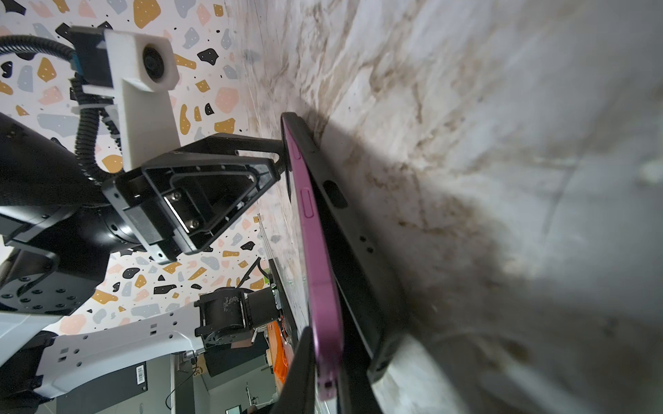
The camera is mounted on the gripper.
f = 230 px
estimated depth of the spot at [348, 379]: 0.066 metres
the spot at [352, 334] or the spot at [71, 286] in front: the spot at [352, 334]
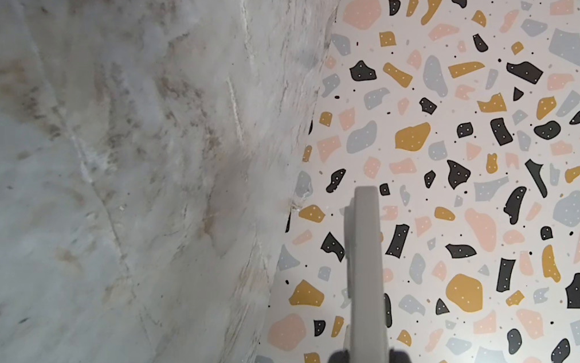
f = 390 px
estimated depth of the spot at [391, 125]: 0.600 metres
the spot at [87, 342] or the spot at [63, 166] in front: the spot at [63, 166]
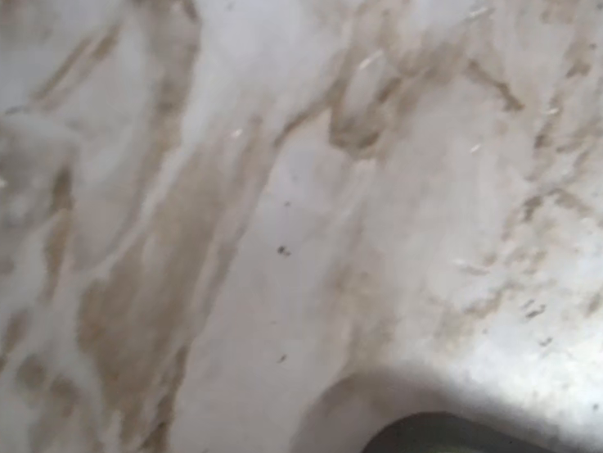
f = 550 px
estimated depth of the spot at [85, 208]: 0.089 metres
